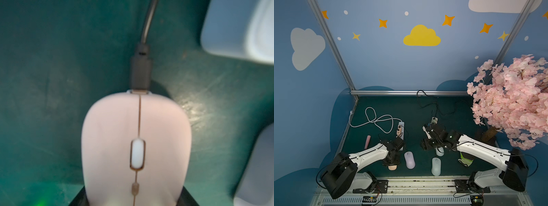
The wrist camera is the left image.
For the TCP to reach the pink mouse seen at (136, 148), what translation is needed in the TCP frame?
Right 0.00 m, then up 0.05 m, then back 0.02 m.
